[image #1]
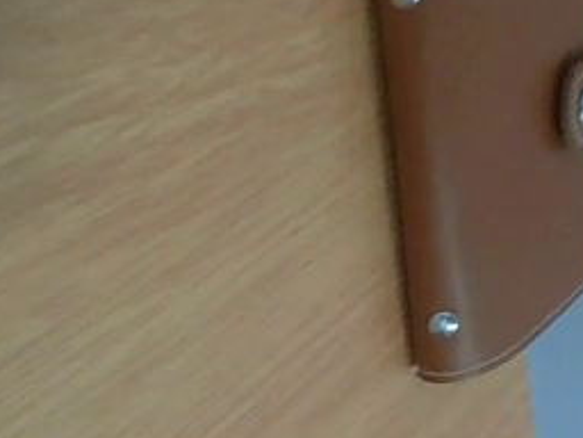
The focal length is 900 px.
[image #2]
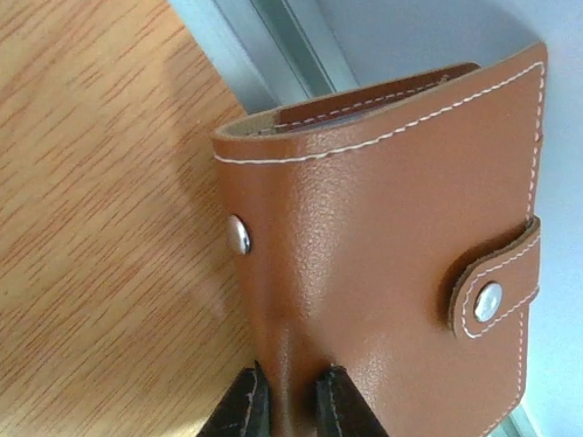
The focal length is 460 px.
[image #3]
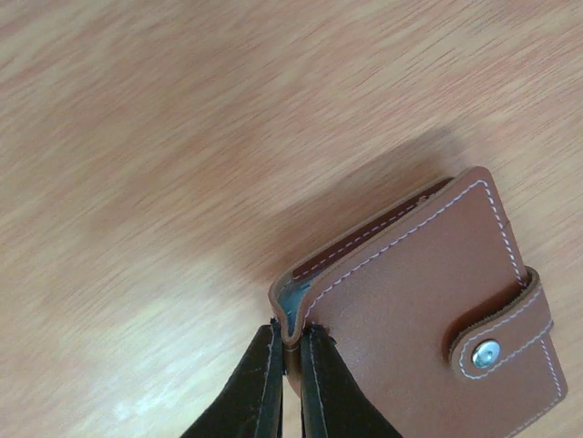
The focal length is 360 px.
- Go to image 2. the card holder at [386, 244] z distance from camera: 8.5 centimeters
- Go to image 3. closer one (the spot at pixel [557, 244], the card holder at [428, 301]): The card holder at [428, 301]
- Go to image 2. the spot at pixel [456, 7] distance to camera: 10.2 centimeters
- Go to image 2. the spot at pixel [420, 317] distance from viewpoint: 9.6 centimeters
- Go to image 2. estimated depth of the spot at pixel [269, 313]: 8.0 centimeters
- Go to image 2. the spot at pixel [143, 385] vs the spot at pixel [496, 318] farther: The spot at pixel [496, 318]
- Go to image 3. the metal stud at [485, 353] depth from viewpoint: 10.4 centimeters
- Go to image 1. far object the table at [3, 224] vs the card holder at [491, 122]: The card holder
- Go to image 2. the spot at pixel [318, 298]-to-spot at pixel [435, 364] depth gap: 2.5 centimeters
